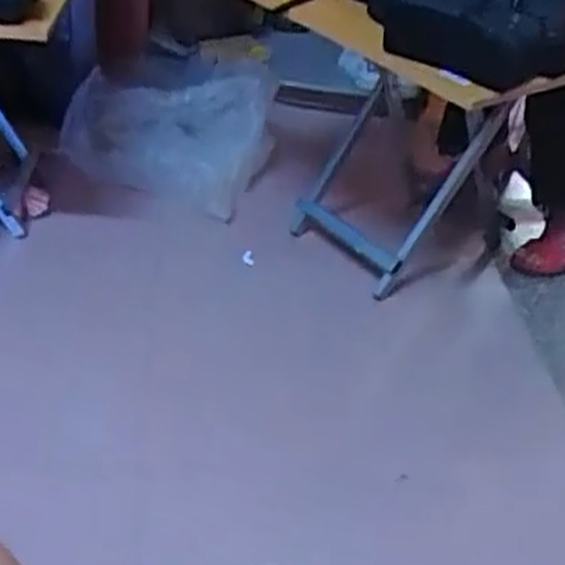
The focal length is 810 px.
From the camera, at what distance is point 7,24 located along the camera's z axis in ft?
3.931

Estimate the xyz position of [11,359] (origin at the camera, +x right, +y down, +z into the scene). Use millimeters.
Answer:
(-566, 160, 1643)

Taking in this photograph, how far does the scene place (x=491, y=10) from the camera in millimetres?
1220

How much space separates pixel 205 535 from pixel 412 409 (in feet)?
1.566

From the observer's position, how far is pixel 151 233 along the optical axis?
1.758m

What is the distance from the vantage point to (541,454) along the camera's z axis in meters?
1.404

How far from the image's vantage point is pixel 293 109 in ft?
7.836

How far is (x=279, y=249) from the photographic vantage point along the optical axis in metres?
1.709

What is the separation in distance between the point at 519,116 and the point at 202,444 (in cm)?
99.0

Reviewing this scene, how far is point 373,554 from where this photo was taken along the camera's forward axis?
1.461 metres

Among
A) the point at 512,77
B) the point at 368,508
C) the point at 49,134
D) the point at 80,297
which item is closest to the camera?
the point at 512,77

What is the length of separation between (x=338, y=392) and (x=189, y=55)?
1.192m

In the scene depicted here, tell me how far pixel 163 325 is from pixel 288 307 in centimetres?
27.1

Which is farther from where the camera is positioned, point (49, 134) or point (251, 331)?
point (49, 134)

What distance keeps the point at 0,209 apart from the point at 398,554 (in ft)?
3.248

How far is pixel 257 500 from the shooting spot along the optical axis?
160.6 cm

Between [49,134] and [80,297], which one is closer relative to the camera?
[80,297]

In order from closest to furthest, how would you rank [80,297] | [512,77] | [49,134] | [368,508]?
1. [512,77]
2. [368,508]
3. [80,297]
4. [49,134]

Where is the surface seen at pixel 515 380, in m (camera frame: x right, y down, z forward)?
(0.421, 0.182, 1.547)

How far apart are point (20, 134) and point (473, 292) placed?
1020 mm

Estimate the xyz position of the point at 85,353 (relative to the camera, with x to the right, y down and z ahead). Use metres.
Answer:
(-0.421, 0.152, 1.704)

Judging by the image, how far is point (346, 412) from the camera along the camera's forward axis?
1.610 m
